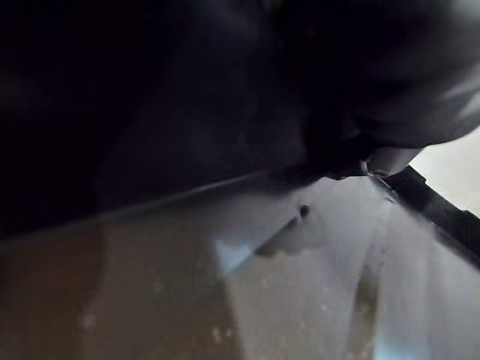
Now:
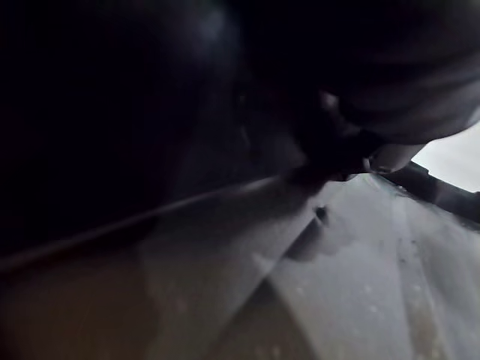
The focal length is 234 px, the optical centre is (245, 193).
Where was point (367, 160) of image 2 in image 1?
on the gripper
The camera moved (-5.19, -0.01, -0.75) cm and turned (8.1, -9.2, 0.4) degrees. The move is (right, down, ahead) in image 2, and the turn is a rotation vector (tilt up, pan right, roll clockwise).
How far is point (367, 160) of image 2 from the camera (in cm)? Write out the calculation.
In image 1: it moves with the camera, so can't triangulate
Depth by eye ≈ 11.5 cm
